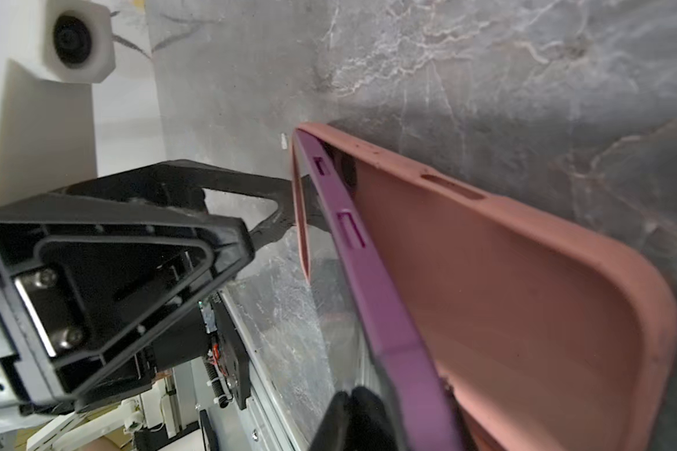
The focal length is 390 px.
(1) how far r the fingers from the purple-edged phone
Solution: 3.4 centimeters
